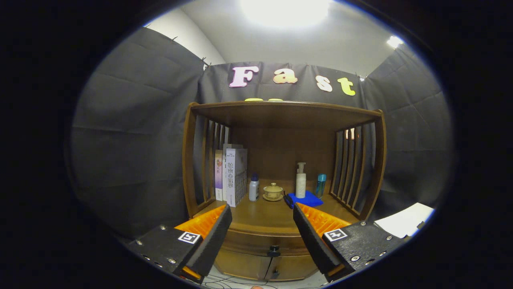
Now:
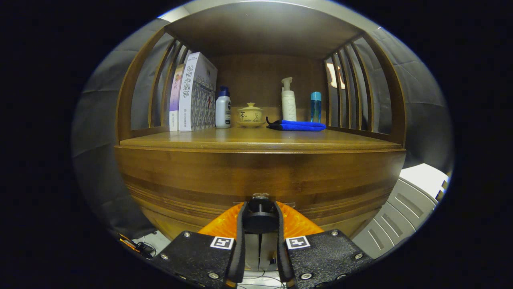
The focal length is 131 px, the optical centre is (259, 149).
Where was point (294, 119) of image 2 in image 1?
[303, 194]
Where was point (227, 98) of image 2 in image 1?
[257, 183]
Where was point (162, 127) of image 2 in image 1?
[212, 199]
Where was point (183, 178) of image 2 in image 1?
[242, 243]
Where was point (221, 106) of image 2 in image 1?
[253, 188]
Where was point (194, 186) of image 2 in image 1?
[247, 246]
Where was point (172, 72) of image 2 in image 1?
[213, 157]
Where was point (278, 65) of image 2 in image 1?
[297, 142]
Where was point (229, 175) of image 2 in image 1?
[263, 244]
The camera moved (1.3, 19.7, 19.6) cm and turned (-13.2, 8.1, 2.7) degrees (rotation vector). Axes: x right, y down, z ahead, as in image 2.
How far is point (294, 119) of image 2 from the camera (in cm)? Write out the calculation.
Match in image 1: (303, 194)
Lens distortion: too large to triangulate
Estimated depth ≈ 38.4 cm
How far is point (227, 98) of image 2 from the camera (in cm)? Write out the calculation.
Match in image 1: (257, 183)
Lens distortion: too large to triangulate
Estimated depth ≈ 33.3 cm
